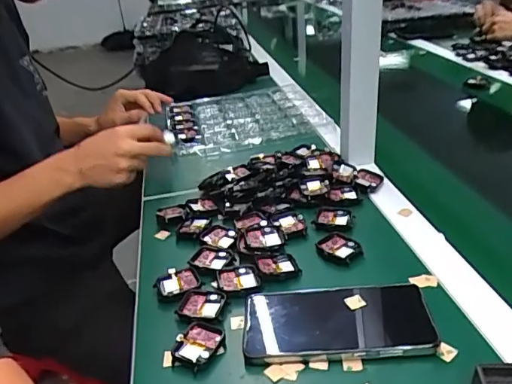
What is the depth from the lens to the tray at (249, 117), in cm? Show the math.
Opposite edges: (173, 133), (302, 112)
True size across the view ≈ 24.8 cm
Size in pixels = √((302 − 173)² + (133 − 112)²) = 131 px
Focal length ≈ 470 px
Distance from the camera = focal length × true size / size in pixels = 470 × 24.8 / 131 = 89.0 cm
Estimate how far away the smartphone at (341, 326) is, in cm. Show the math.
Opposite edges: (243, 330), (432, 320)
True size across the view ≈ 16.8 cm
Size in pixels = √((432 − 243)² + (330 − 320)²) = 189 px
Distance from the camera = focal length × true size / size in pixels = 470 × 16.8 / 189 = 41.8 cm
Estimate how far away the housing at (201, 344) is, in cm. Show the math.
Opposite edges: (173, 347), (225, 347)
True size across the view ≈ 4.6 cm
Size in pixels = 225 − 173 = 52 px
Distance from the camera = focal length × true size / size in pixels = 470 × 4.6 / 52 = 41.6 cm
